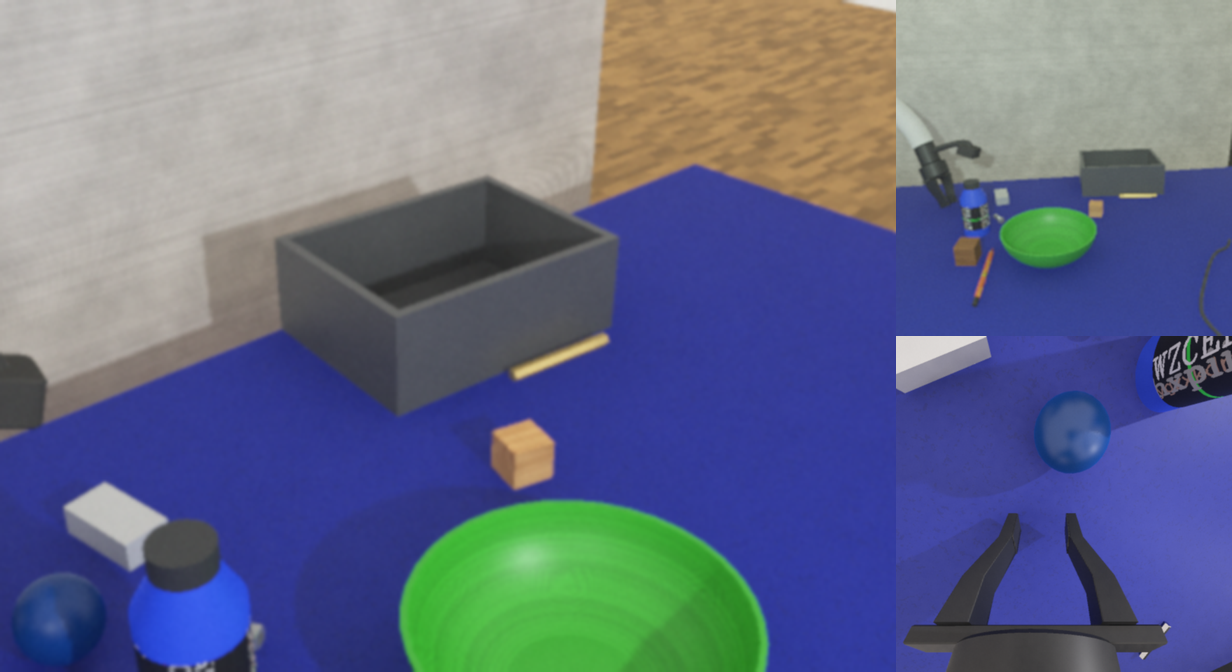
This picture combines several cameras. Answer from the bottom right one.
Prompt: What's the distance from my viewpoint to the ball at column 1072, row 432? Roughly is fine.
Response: 0.07 meters

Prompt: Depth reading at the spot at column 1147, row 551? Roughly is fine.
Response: 0.17 meters

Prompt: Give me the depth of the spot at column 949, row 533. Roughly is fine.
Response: 0.11 meters

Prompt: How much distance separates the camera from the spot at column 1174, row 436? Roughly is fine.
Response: 0.14 meters

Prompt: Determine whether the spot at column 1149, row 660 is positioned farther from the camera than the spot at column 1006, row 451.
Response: Yes

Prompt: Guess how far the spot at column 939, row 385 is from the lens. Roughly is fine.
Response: 0.09 meters

